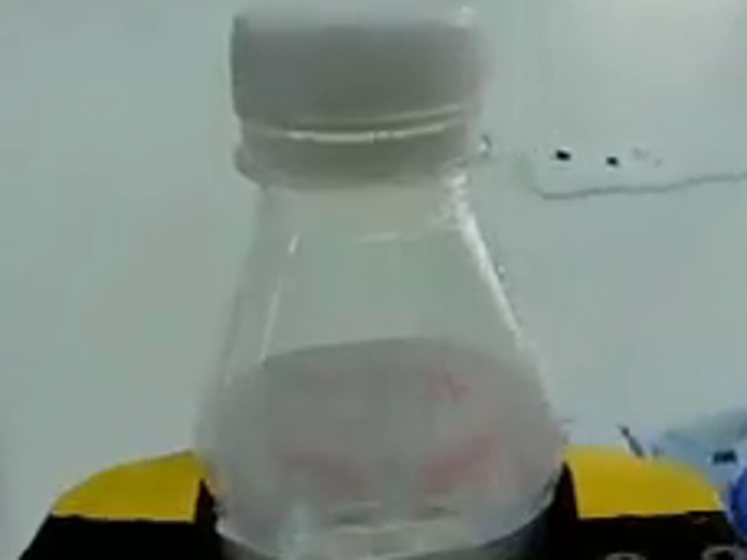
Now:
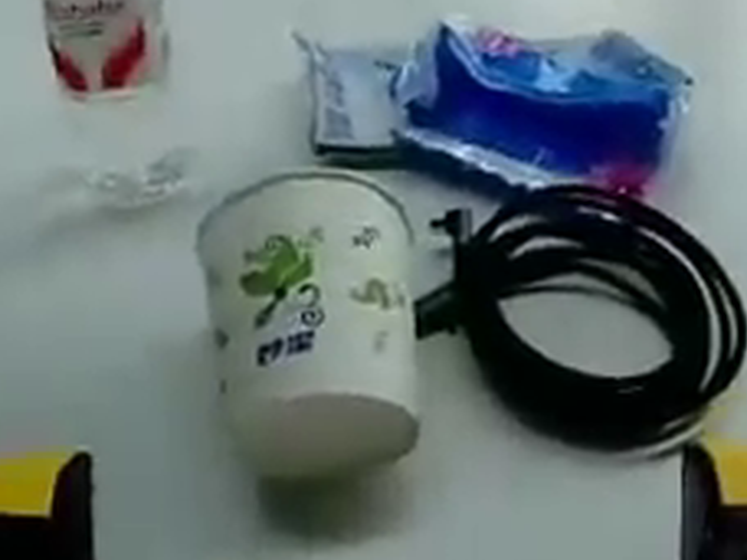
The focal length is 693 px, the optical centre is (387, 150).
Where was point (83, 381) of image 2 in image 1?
out of view
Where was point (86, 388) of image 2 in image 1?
out of view
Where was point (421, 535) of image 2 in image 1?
out of view
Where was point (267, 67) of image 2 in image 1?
hidden
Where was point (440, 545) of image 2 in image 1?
out of view
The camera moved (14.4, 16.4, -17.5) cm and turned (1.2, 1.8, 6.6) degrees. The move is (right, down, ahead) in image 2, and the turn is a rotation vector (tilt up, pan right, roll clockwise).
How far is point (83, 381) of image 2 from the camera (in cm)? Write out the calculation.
In image 1: out of view, so can't triangulate
Estimated depth ≈ 22.3 cm
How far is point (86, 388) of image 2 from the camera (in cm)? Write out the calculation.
In image 1: out of view, so can't triangulate
Estimated depth ≈ 22.1 cm
